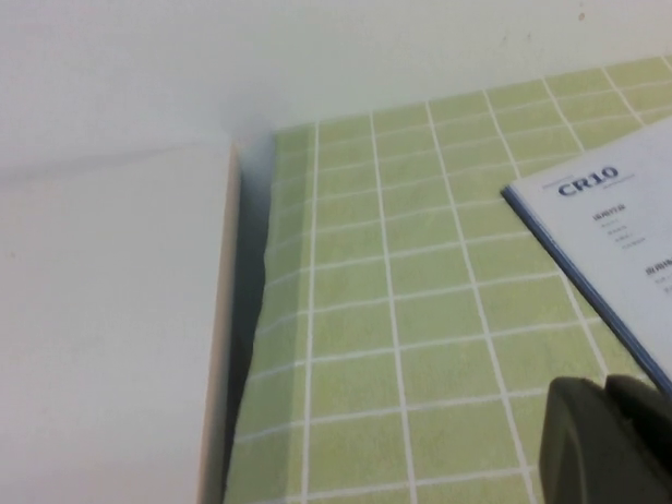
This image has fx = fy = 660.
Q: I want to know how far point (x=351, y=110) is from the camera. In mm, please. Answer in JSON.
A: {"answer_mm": 611}
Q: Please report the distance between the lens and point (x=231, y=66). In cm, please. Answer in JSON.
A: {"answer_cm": 57.7}
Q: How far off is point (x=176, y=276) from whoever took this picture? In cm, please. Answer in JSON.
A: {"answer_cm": 47.0}
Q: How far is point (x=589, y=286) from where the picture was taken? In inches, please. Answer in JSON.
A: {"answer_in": 14.9}
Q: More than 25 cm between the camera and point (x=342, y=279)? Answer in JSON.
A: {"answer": true}
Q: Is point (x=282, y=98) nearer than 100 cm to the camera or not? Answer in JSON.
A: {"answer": true}
